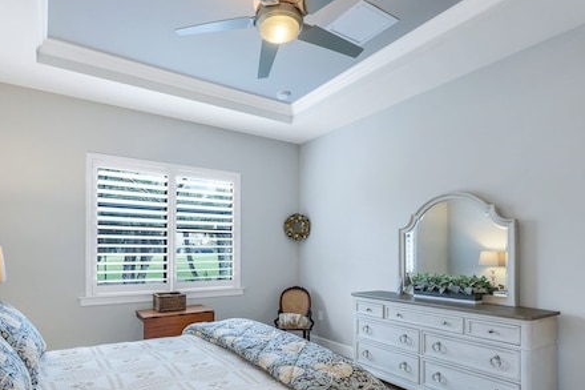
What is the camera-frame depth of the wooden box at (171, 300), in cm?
398.8
